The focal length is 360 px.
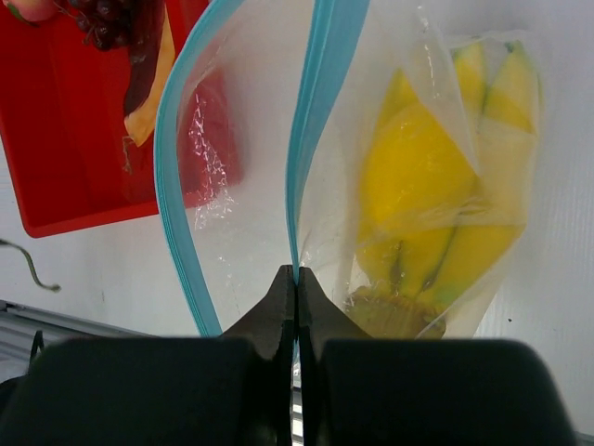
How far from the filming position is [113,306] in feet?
1.673

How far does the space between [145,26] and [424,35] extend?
0.279m

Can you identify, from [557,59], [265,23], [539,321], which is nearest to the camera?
[557,59]

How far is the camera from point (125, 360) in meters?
0.033

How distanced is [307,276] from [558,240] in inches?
9.75

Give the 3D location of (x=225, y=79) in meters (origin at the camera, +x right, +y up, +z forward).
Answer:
(-0.077, 0.152, 0.374)

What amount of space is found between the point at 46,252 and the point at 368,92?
53.5 cm

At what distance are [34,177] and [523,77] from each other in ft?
1.697

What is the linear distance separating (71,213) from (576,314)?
0.547 metres

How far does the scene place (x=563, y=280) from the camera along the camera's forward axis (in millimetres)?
282

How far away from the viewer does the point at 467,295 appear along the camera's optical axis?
1.023ft

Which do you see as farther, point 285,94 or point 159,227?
point 159,227

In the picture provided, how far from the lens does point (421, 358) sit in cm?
3.3

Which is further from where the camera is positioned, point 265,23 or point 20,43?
point 20,43

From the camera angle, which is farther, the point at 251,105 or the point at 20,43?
the point at 20,43

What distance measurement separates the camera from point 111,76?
436 millimetres

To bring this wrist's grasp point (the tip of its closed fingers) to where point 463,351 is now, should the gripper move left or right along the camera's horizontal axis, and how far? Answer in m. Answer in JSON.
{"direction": "right", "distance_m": 0.017}

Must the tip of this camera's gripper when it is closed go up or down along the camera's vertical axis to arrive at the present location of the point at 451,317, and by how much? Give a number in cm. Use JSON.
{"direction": "down", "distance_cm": 6.1}

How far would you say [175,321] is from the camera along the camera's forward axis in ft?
1.519

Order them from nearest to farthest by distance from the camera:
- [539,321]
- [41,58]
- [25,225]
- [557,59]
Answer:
[557,59]
[539,321]
[25,225]
[41,58]

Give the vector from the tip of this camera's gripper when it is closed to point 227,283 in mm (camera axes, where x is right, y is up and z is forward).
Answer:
(-82, -46, 268)

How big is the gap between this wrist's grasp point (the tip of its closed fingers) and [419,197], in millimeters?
170

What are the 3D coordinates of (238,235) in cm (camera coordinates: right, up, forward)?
(-6.8, -0.9, 39.9)

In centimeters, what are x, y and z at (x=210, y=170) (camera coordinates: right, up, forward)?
(-9.5, 5.9, 38.3)

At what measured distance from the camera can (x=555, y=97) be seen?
265mm

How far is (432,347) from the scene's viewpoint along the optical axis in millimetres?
34

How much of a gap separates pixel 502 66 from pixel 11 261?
738 millimetres
